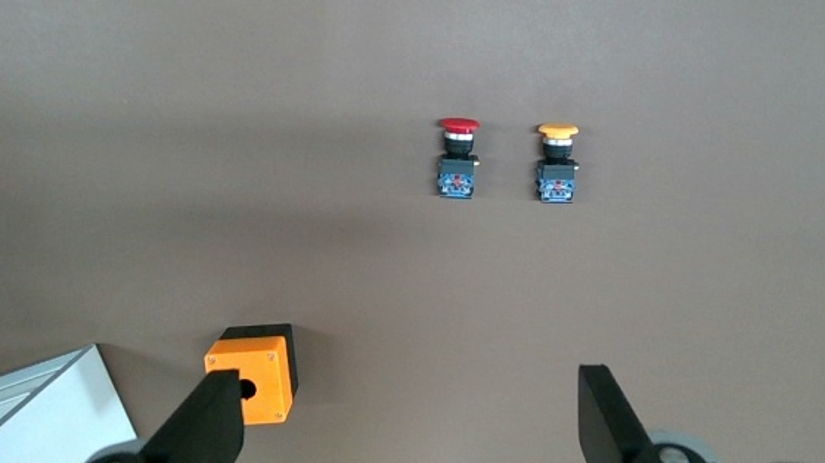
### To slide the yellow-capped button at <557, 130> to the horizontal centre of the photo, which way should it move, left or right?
Left

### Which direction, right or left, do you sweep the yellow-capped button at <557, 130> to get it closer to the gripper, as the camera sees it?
Left

